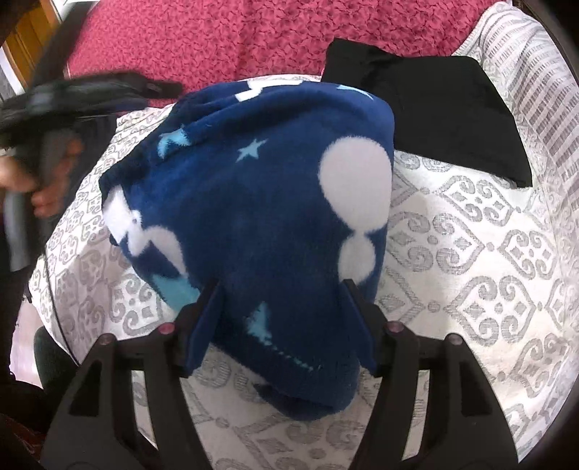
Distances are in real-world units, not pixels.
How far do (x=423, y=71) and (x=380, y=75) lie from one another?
7.5 cm

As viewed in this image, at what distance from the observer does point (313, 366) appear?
0.109m

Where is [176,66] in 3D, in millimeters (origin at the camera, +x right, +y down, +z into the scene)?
(-235, -366, 350)

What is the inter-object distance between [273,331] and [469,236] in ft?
0.648

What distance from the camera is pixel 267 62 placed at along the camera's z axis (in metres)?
0.359

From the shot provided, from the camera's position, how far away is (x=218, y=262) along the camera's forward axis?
13.1 centimetres

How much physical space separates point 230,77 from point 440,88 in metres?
0.397

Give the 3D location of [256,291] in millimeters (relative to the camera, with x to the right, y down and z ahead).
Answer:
(-15, 34, 120)

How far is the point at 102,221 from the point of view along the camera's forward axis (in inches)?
12.13

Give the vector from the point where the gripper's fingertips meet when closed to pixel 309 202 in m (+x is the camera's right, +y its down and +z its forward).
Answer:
(0.015, -0.053, 0.000)

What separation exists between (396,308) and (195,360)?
14.8 cm

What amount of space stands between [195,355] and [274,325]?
0.056 m

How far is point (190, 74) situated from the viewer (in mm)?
372

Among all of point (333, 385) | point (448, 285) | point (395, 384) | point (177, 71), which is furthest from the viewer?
point (177, 71)

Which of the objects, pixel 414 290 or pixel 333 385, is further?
pixel 414 290

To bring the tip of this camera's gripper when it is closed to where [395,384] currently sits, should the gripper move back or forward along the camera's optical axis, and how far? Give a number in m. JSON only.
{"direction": "back", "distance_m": 0.080}

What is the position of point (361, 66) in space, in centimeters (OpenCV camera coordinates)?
(11.8, -24.5, 24.8)

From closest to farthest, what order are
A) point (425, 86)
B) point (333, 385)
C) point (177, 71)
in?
point (333, 385)
point (425, 86)
point (177, 71)

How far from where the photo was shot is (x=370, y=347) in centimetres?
6.9

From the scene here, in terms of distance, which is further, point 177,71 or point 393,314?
point 177,71

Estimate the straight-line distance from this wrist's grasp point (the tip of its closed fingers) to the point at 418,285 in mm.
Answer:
113

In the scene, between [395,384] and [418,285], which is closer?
[395,384]

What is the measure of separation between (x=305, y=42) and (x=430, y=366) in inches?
19.67

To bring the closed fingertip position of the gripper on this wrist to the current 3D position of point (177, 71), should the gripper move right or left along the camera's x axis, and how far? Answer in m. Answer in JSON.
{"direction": "left", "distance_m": 0.235}

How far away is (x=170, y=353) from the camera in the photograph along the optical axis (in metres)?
0.064

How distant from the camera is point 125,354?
2.31 inches

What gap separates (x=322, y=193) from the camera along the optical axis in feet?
0.427
